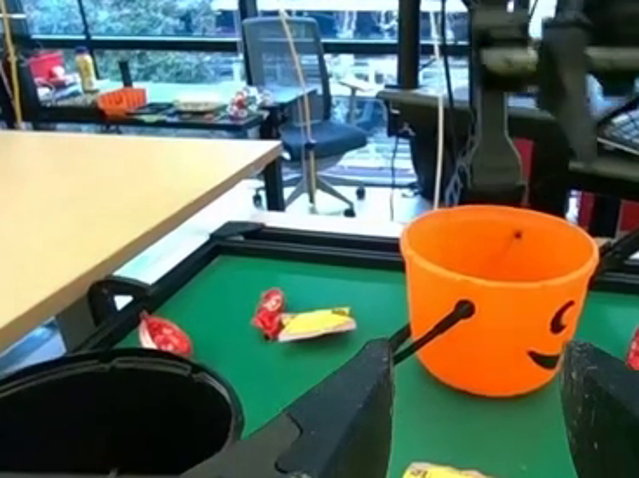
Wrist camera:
Give me the difference in range between pixel (180, 101) and pixel (157, 270), the first being farther. Use m. Digits only. 1.480
Give me the difference in range between pixel (68, 315) and pixel (519, 305), the first being farther. Use m. Digits only. 0.310
Give me the difference in range between pixel (168, 56) and pixel (89, 240), the first being farther. Use m. Digits only. 2.876
How far away does pixel (392, 129) sit from the point where this was shot (m)? Digits only. 1.286
Estimate the real-world distance between pixel (392, 129) and pixel (157, 270). Use m. Digits only. 0.717
I'd like to know the distance between pixel (180, 101) and pixel (68, 315). Use m. Digits only. 1.619
What's the as-the-crow-flies distance from pixel (89, 240) to pixel (168, 56) (m)? Digits only. 3.144
